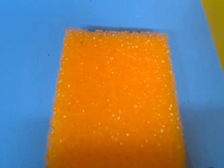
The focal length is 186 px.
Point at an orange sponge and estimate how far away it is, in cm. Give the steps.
Location: (113, 110)
Endpoints: (48, 134), (182, 134)
Size in pixels = 182 - 48 = 134 px
Physical size ≈ 6.9 cm
Distance = focal length × physical size / size in pixels = 186 × 6.9 / 134 = 9.6 cm
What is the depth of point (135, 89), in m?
0.106
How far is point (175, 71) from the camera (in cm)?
13.8
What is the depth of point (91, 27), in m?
0.148
